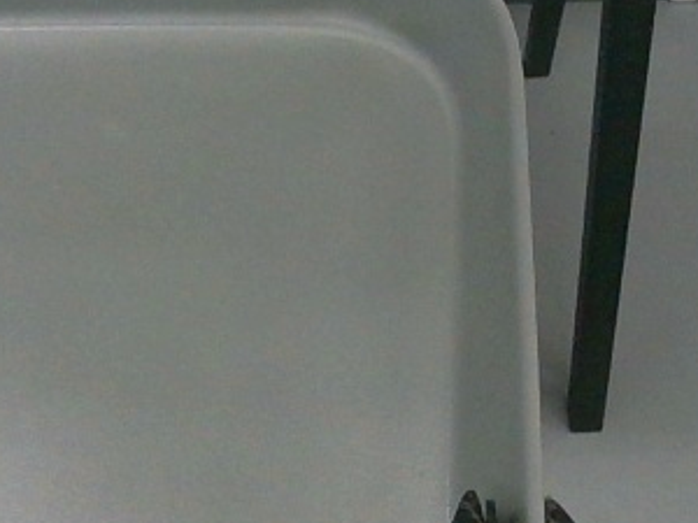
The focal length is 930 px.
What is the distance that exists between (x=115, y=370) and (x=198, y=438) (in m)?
0.015

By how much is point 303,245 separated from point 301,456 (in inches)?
1.26

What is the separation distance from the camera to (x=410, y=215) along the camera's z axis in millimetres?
131

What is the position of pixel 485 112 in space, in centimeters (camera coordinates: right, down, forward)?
(1.9, -2.1, 13.2)

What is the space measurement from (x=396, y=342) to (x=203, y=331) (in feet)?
0.083

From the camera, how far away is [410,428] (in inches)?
4.56

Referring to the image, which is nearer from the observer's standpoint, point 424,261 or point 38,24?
point 424,261

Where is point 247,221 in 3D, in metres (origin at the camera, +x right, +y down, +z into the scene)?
(-0.014, -0.006, 0.134)

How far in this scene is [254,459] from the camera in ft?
0.367

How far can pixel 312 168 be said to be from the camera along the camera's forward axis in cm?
13.8

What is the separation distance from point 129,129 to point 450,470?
2.79 inches

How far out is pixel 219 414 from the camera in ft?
0.380

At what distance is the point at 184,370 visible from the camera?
0.120 m

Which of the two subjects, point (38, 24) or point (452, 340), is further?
point (38, 24)

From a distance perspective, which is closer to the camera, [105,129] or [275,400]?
[275,400]

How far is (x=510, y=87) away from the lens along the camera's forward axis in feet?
0.404

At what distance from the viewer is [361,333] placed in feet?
0.400

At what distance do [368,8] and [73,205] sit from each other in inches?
2.12

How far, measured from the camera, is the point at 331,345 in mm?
121

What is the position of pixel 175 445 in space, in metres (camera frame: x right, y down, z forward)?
(-0.021, 0.022, 0.114)
